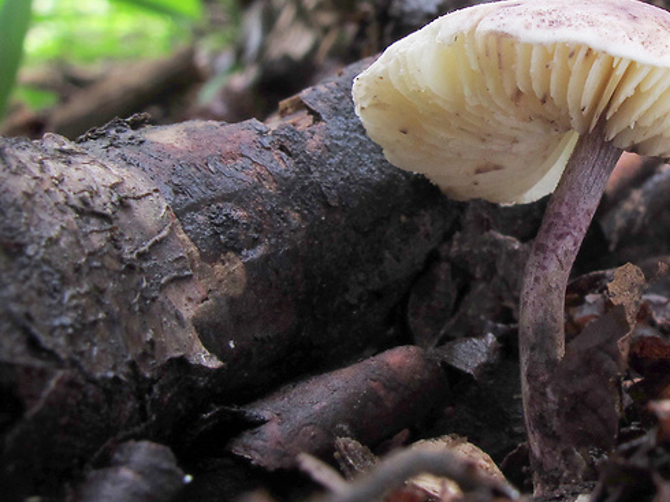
distance from camera to the decaying wood @ (343, 406) (cm) ... 9
estimated 3D distance, pixel (23, 270) to the curled dry leaf @ (443, 484) (cm) ... 4
depth reading for the purple stem @ (551, 302) (cm) ... 9
pixel (10, 346) distance from lens (cm) ... 7
sensor-to-mushroom underside @ (546, 116) distance (cm) ... 9
